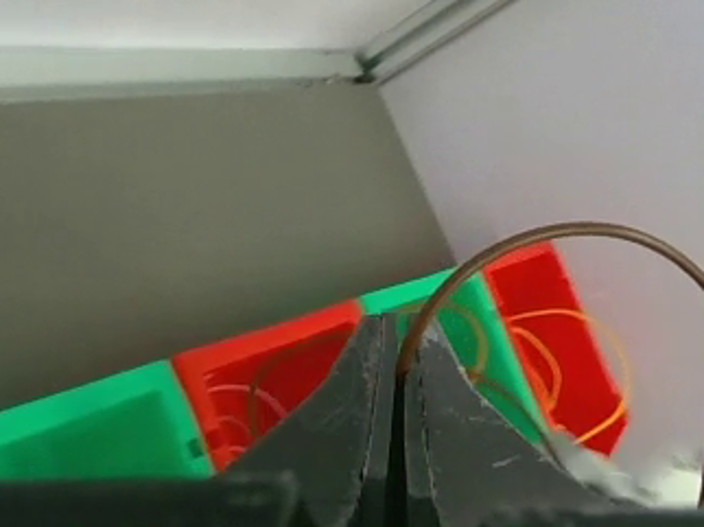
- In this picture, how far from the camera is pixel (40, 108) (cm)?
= 43
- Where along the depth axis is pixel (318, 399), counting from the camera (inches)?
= 4
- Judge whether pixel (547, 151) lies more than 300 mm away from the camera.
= yes
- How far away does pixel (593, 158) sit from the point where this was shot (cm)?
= 63
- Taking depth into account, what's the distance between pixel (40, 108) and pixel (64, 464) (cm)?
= 18
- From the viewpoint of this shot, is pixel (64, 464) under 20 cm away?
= no
